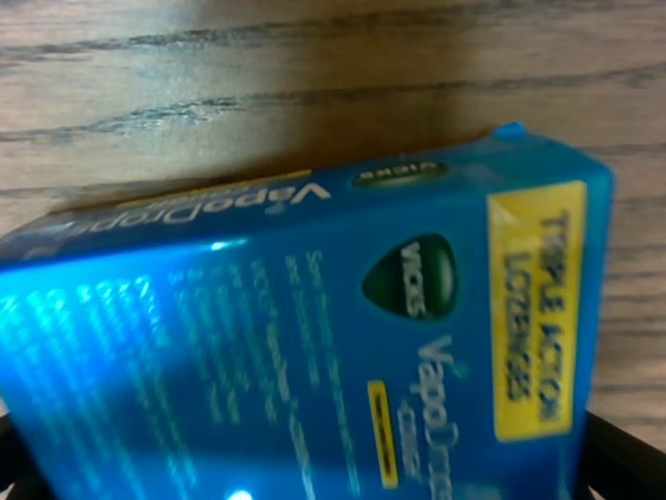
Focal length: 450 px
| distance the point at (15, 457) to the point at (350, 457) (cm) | 5.4 |
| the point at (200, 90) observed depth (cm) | 7.0 |
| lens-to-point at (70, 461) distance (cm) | 6.3 |
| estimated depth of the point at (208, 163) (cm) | 7.5 |
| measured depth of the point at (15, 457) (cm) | 6.8 |
